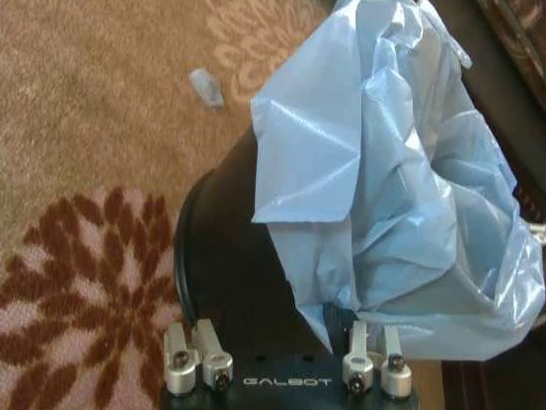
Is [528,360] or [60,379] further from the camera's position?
[528,360]

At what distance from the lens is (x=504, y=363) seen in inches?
22.58

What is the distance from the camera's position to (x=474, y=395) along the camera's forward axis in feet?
1.901

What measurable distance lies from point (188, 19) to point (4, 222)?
33.8cm

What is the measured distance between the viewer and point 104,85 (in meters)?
0.364

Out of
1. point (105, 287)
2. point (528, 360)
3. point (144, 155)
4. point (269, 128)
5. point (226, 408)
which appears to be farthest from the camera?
point (528, 360)

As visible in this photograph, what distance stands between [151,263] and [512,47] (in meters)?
0.765

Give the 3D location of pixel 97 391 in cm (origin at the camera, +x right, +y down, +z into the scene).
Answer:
(-14.9, 11.9, 26.6)

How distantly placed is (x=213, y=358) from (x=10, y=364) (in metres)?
0.207

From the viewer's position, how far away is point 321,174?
0.589 feet

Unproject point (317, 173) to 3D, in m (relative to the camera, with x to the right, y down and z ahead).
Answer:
(0.025, -0.013, 0.180)

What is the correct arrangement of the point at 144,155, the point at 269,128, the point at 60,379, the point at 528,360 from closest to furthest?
the point at 269,128 < the point at 60,379 < the point at 144,155 < the point at 528,360

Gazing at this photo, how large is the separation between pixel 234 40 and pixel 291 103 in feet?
1.317

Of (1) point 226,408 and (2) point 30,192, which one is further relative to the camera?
(2) point 30,192

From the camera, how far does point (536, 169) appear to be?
0.936 m

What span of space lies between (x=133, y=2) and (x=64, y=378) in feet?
1.188

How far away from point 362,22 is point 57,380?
30.0cm

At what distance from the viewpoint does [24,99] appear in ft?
0.993

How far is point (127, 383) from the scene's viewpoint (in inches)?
11.15

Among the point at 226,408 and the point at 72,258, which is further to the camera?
the point at 72,258

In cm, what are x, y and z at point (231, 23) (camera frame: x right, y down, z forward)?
(-7.2, -23.7, 56.1)

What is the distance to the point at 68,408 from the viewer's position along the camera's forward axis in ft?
0.817

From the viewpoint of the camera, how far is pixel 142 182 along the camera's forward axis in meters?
0.359
